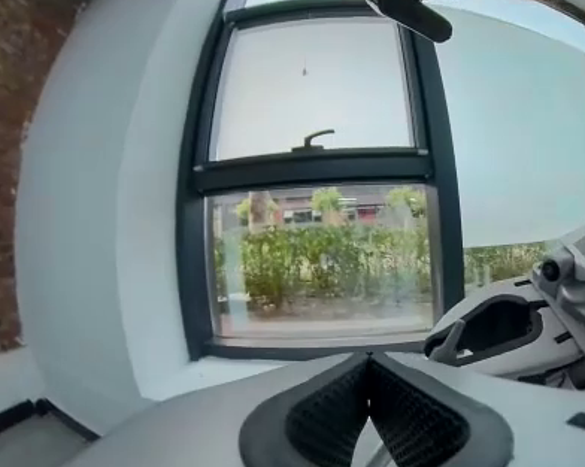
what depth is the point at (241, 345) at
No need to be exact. About 806mm
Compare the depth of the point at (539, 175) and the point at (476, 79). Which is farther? The point at (476, 79)
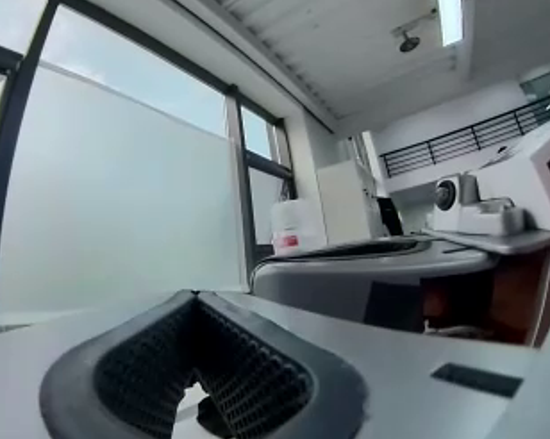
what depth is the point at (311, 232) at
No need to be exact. About 1663mm
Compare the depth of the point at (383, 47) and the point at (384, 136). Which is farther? The point at (384, 136)
